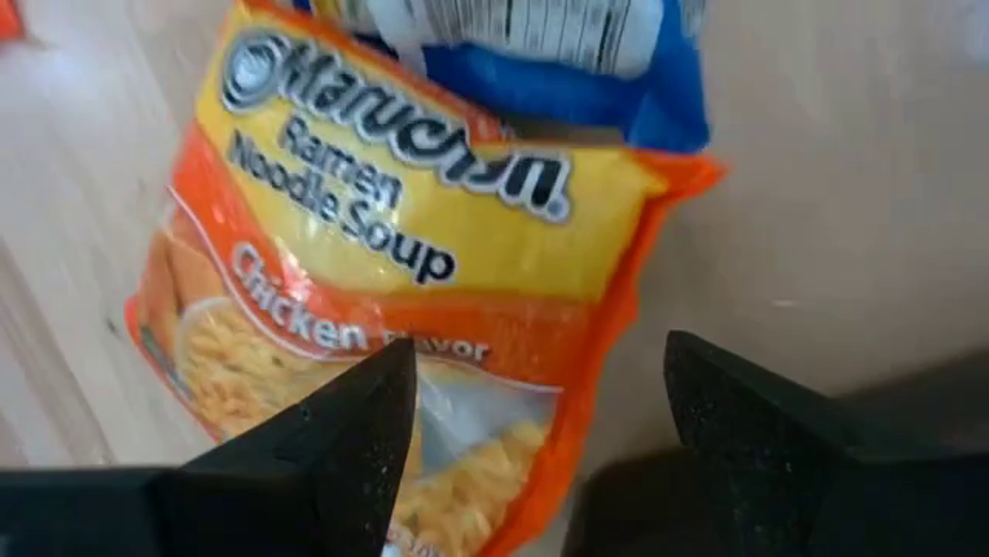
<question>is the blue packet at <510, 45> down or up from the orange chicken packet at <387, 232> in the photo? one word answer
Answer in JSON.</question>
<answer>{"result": "up"}</answer>
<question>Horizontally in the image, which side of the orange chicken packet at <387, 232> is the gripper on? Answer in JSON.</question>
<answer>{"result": "right"}</answer>
